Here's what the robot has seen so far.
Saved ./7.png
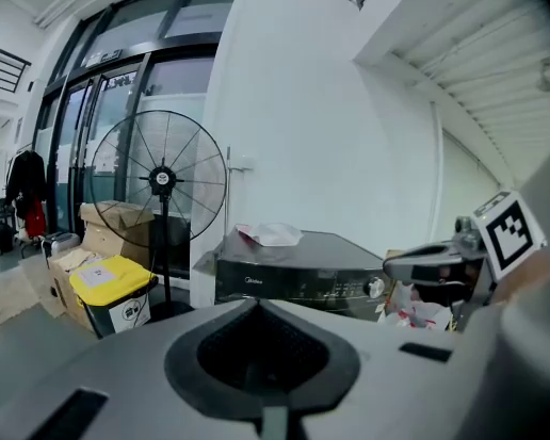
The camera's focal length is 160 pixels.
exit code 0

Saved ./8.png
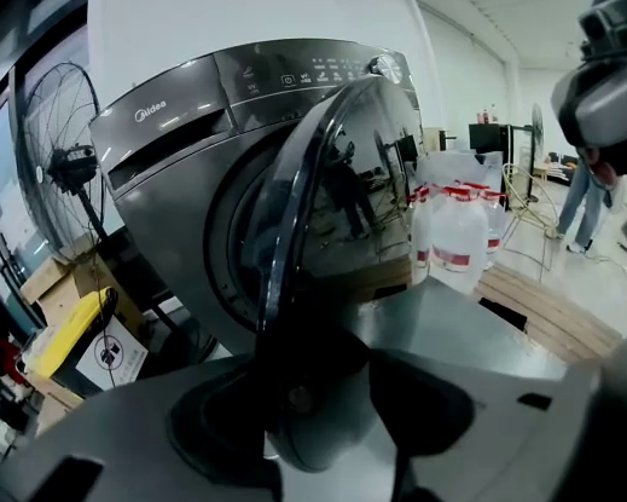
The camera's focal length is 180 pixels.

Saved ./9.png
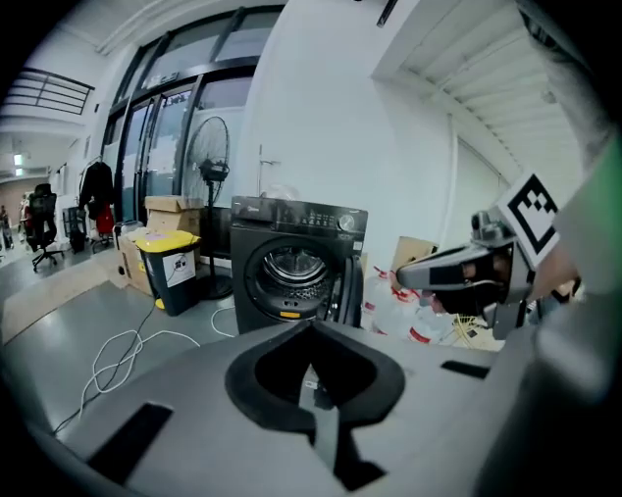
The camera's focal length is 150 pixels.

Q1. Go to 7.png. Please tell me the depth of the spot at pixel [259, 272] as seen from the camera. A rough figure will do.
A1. 417 mm

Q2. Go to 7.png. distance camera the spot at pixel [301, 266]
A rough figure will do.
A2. 430 mm

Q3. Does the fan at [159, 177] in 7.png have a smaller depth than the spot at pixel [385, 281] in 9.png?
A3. yes

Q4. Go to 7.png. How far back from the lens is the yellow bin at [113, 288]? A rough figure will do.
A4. 497 mm

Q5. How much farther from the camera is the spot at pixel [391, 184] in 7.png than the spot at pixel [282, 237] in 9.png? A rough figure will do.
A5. 677 mm

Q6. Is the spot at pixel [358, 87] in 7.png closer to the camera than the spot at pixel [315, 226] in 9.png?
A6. no

